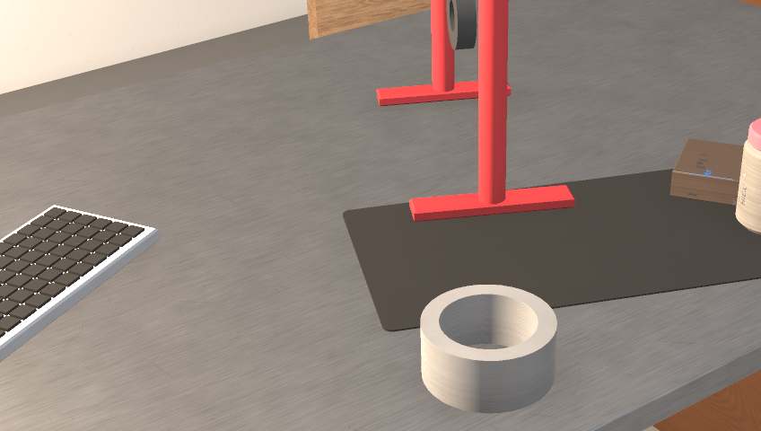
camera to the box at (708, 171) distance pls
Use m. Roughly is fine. 1.1 metres
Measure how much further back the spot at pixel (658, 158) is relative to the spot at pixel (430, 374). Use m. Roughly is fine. 0.3 metres
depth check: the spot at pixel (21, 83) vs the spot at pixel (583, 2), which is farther The spot at pixel (21, 83)
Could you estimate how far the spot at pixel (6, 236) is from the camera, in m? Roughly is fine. 1.1 metres
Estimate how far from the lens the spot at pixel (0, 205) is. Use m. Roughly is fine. 1.2 metres
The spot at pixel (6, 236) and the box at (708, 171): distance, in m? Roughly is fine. 0.7 metres
